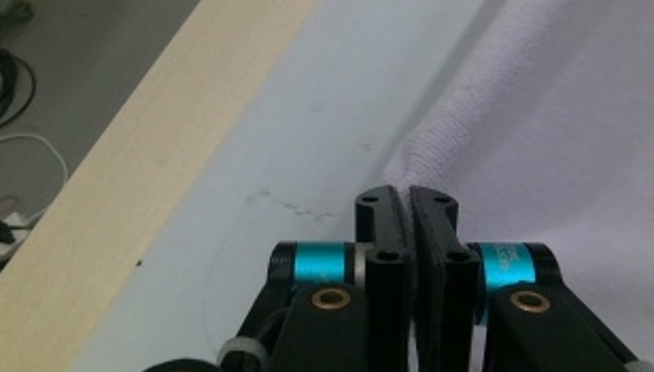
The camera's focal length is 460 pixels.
Need the farther of point (623,126) and point (219,109) from the camera.
point (219,109)
Which one is deeper in the image, point (534,290) or point (230,132)?
point (230,132)
How far into the scene is the towel at (631,141), counting from the camera, in mm? Leave out the unit.
180
Please tell me the depth of point (122,343) as seen from the camera. (in mm) Leave out the unit.
208
So how far away from us is point (400,122) in this picture, in mm? Leave out the unit.
212
